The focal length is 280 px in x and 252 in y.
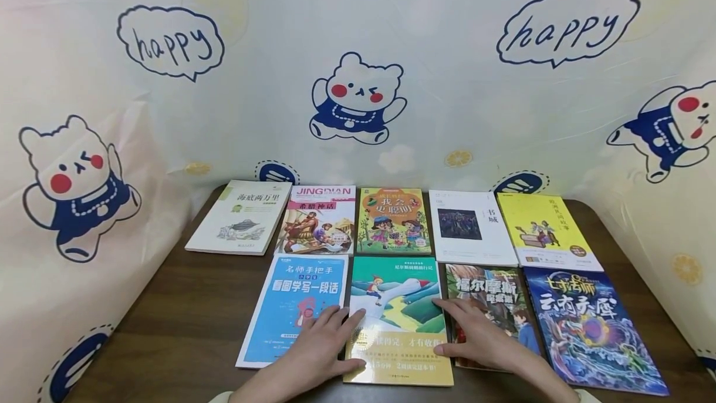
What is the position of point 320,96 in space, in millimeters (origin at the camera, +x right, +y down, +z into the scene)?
(-74, -227, 545)

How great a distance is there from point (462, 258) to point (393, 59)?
0.45 metres

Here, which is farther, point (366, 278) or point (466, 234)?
point (466, 234)

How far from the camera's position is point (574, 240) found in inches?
23.88

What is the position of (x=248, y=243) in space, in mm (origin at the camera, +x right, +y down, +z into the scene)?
(-238, 102, 614)

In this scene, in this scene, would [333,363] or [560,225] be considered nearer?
[333,363]

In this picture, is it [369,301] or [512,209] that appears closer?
[369,301]

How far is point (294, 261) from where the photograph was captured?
1.899 ft

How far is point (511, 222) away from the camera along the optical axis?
65.4cm

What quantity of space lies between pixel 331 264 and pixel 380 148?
1.020ft

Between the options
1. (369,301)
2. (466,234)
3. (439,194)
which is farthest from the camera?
(439,194)

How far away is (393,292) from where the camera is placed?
518 millimetres

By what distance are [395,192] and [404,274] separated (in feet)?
0.88

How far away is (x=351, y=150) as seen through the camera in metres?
0.66

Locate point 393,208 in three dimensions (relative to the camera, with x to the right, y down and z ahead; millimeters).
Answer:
(90, 21, 691)

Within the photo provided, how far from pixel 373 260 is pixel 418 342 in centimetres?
18.7

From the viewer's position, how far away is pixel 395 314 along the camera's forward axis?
486 mm

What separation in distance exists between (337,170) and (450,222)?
12.57 inches

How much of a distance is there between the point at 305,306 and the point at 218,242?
0.873 feet

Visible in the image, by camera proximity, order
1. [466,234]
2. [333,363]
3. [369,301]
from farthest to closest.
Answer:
[466,234], [369,301], [333,363]

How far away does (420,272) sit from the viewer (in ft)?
1.81

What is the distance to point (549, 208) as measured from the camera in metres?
0.68

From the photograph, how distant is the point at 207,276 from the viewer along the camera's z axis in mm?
574
